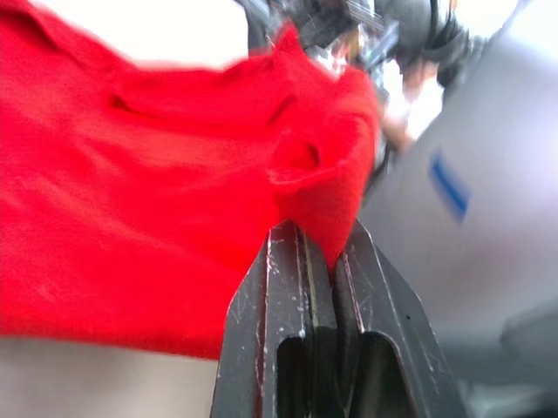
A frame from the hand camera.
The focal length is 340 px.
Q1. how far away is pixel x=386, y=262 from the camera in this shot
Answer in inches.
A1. about 2.7 in

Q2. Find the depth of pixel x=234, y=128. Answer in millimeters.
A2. about 203 mm

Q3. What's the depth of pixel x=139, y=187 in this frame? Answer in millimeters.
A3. about 153 mm

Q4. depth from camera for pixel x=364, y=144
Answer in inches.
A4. about 3.0 in

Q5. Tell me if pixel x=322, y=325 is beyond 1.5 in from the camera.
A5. yes

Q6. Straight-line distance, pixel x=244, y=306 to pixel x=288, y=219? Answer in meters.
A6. about 0.024 m

